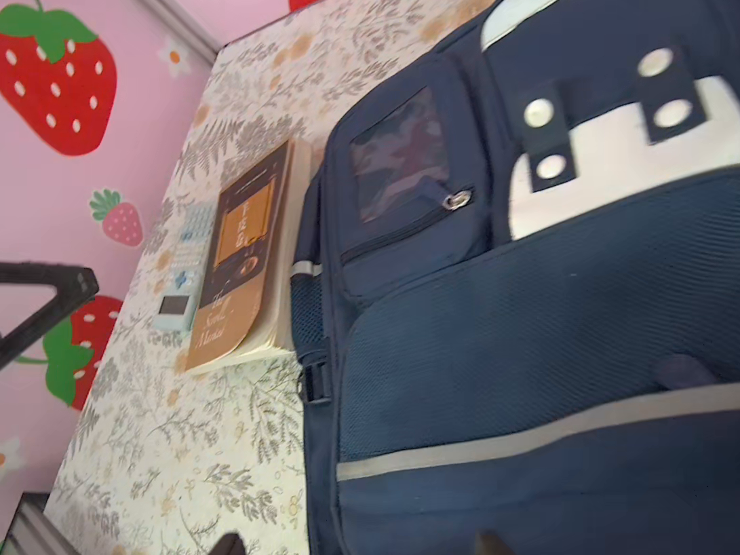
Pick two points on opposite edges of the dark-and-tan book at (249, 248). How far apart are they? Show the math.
Real size ≈ 20.9 cm
Endpoints: (238, 363), (259, 161)
Size in the image = √((259 − 238)² + (363 − 161)²) = 203 px
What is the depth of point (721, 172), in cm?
19.9
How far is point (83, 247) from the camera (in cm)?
69.6
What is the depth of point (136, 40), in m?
0.736
